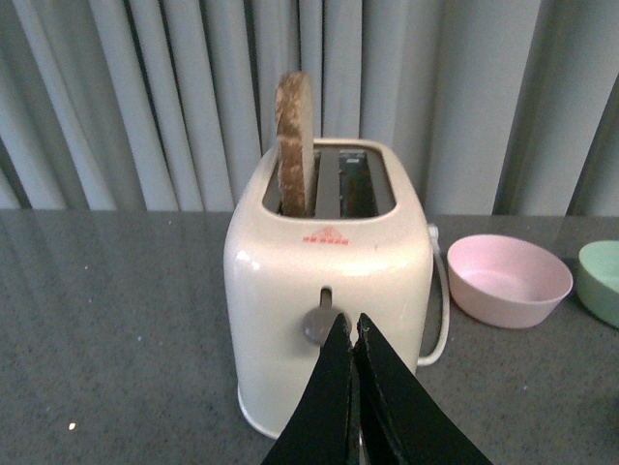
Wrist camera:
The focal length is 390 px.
### Please report the distance between the lens and the surface at 149,221. Use centimetres. No need to be exact.
The depth of the surface at 149,221 is 57 cm.

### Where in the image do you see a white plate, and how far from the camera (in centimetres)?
I can't see the white plate here.

### What is the distance between the camera and the surface at 401,149? Use centimetres. No need to be exact.
The picture puts the surface at 401,149 at a depth of 56 cm.

### From the camera, how far is the toaster at 329,281? Use centimetres. No need to be exact.
From the viewpoint of this photo, the toaster at 329,281 is 19 cm away.

